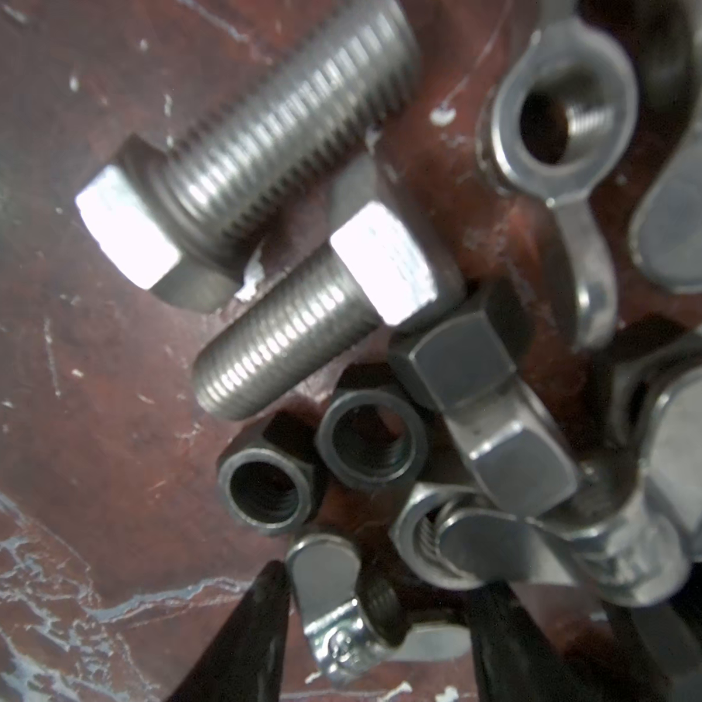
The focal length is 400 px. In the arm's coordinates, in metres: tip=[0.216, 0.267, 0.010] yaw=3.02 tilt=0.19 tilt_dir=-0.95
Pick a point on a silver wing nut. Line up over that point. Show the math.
Silver wing nut: at (341, 614)
Where the gripper would land: (377, 577)
Gap right in the image ≈ -0.006 m
Gap up in the image ≈ 0.002 m
Image right, in the arm's axes = (cos(yaw), sin(yaw)) = (cos(3.02), sin(3.02)) = (-0.993, 0.121)
Image up, in the arm's axes = (-sin(yaw), cos(yaw)) = (-0.121, -0.993)
Move = gap right * image right + gap up * image up = -0.006 * (-0.993, 0.121) + 0.002 * (-0.121, -0.993) = (0.006, -0.003) m
Goal = tip + move = (0.216, 0.267) + (0.006, -0.003) = (0.222, 0.264) m
Length of the move = sqrt(0.006^2 + (-0.003)^2) = 0.007 m
Lined up before the move (within 0.02 m)? 0.007 < 0.02, so yes
